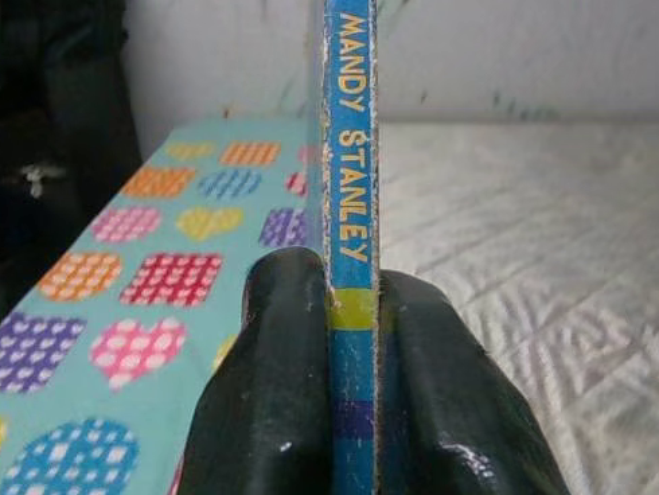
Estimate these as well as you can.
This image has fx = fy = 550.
### Can you tell me whether the spot at pixel (172, 379) or the spot at pixel (355, 7) is closer to the camera?
spot at pixel (355, 7)

### Can you tell me whether the spot at pixel (336, 47) or the spot at pixel (474, 280) is closer to the camera?
spot at pixel (336, 47)

### Can you tell me whether the spot at pixel (359, 425) or the spot at pixel (93, 373) is closer to the camera?
spot at pixel (359, 425)

### Please report the distance between the lens and the spot at pixel (417, 295). Use m.
0.080

### Distance from the spot at pixel (474, 280) to the spot at pixel (355, 7) (m)?
0.743

